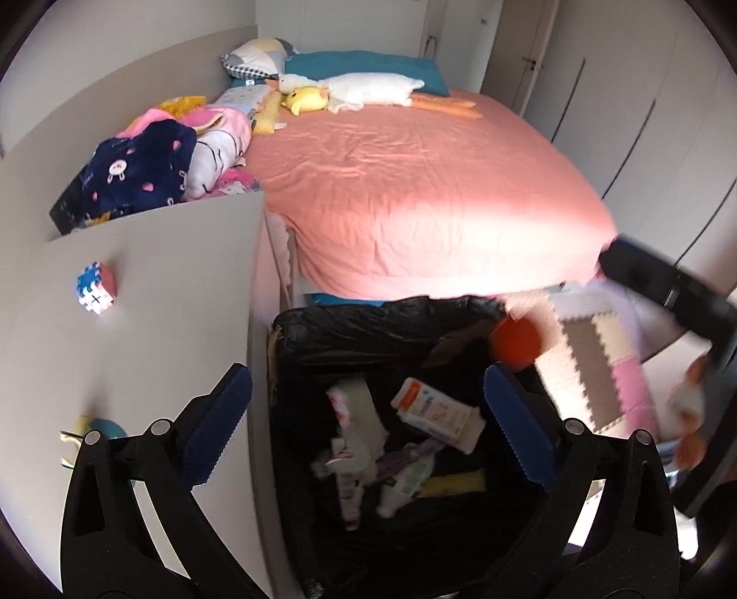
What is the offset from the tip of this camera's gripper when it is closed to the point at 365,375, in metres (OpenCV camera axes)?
(-0.006, 0.104, 0.340)

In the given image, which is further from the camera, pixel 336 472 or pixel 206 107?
pixel 206 107

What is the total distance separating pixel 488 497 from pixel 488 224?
776 mm

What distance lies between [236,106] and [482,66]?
12.180 feet

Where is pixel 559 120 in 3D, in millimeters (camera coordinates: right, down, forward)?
(1600, -1459, 1638)

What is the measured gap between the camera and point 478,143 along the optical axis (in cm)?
109.6

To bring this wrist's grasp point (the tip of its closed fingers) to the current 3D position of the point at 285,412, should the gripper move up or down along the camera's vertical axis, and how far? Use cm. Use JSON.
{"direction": "down", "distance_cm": 10.5}

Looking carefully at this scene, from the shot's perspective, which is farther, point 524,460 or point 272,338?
point 272,338

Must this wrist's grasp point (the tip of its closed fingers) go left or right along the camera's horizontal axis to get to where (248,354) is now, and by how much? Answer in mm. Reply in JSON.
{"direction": "left", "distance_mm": 102}

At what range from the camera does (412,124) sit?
113.3 cm

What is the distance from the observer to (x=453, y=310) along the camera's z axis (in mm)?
369

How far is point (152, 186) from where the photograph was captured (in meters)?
0.38

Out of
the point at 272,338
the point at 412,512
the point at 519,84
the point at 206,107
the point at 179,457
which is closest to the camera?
the point at 179,457

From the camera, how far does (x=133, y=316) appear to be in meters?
0.22

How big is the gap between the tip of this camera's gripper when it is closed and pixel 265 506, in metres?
0.17

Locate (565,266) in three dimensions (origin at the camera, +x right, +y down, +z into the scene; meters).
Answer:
(0.887, -0.124, 1.051)

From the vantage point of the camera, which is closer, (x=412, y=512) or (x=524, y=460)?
(x=524, y=460)

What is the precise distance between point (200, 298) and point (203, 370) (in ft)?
0.24

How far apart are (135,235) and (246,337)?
24.3 cm

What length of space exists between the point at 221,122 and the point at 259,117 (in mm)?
433

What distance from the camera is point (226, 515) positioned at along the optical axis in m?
0.14

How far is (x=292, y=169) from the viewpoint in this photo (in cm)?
82.8

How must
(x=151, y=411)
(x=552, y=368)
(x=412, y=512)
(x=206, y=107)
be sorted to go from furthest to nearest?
1. (x=552, y=368)
2. (x=206, y=107)
3. (x=412, y=512)
4. (x=151, y=411)

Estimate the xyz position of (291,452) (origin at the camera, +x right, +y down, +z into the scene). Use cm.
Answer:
(-10.0, 20.4, 31.5)

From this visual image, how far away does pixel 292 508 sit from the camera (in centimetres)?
21.9

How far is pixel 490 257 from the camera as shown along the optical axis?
37.02 inches

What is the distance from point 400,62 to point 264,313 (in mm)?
1859
